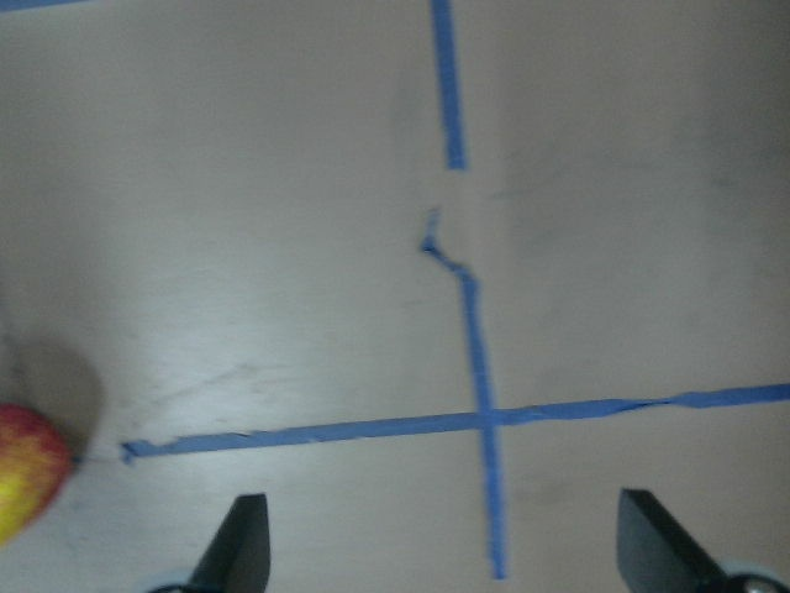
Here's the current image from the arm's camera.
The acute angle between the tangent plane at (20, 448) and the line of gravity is 6 deg.
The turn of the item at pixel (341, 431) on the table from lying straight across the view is 7 deg.
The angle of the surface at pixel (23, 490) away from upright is 22 deg.
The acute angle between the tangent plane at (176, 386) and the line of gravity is 90 deg.
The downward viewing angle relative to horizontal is 77 deg.
